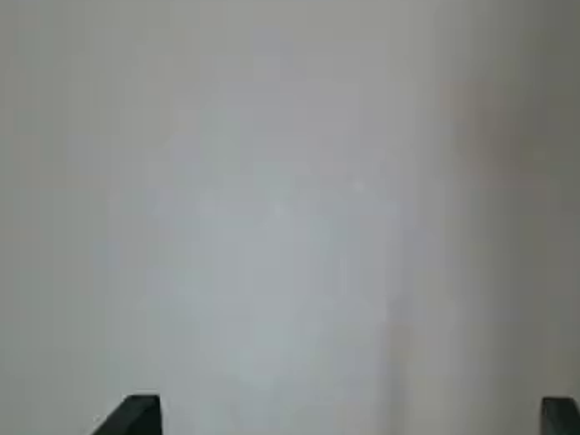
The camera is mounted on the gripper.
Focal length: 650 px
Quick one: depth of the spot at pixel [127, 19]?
It's 0.630 meters away.
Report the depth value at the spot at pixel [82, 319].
Looks like 0.676 meters.
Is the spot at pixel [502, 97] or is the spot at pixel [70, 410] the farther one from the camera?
The spot at pixel [70, 410], I'd say.
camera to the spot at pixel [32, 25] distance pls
The spot at pixel [32, 25] sits about 0.645 meters away.
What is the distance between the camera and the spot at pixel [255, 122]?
The depth is 0.625 meters.
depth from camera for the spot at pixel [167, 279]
Estimated at 0.658 meters.
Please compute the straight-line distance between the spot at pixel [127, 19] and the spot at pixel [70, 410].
0.390 meters
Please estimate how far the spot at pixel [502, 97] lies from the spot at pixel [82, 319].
The distance is about 0.463 meters.
